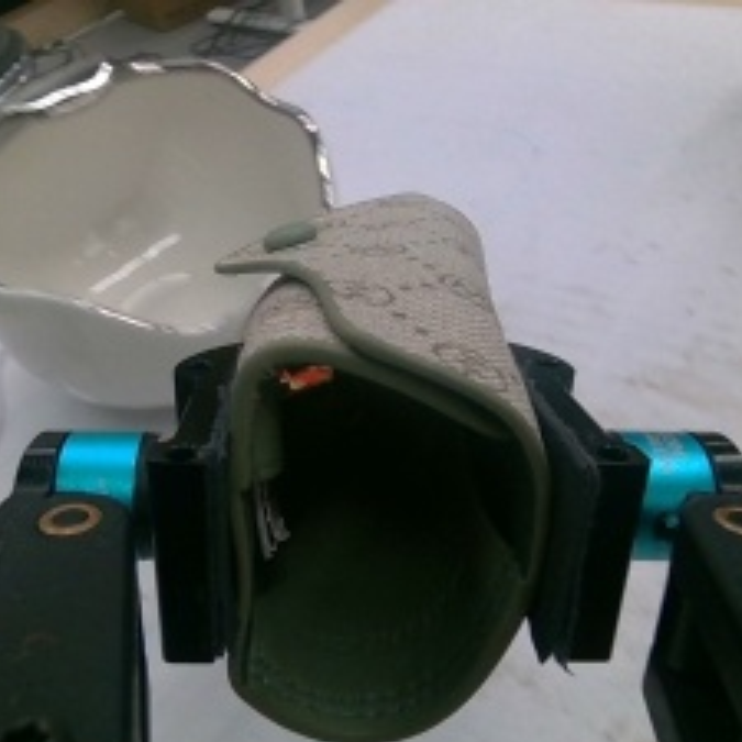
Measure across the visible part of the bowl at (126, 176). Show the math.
Actual span ≈ 13.6 cm
Edge pixels: (20, 364), (221, 66)
Span in pixels = √((221 − 20)² + (364 − 66)²) = 359 px
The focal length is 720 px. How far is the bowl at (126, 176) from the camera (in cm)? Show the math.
Depth = focal length × actual span / span in pixels = 720 × 13.6 / 359 = 27.3 cm
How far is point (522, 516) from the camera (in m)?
0.09
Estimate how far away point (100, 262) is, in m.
0.30
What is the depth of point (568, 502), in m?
0.08
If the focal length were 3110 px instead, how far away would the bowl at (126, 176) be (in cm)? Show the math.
Depth = focal length × actual span / span in pixels = 3110 × 13.6 / 359 = 117.8 cm
